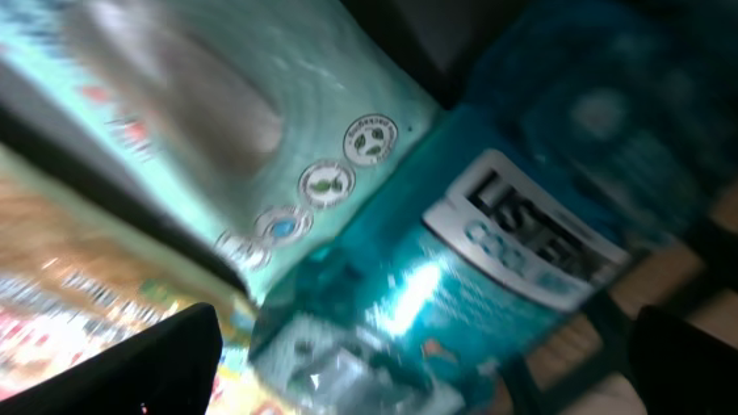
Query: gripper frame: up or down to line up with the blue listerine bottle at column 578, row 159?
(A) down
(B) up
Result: B
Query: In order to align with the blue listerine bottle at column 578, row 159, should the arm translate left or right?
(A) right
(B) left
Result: A
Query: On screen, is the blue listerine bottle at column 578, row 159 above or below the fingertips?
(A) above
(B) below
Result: A
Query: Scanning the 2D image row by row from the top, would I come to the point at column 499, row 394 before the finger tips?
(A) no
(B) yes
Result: A
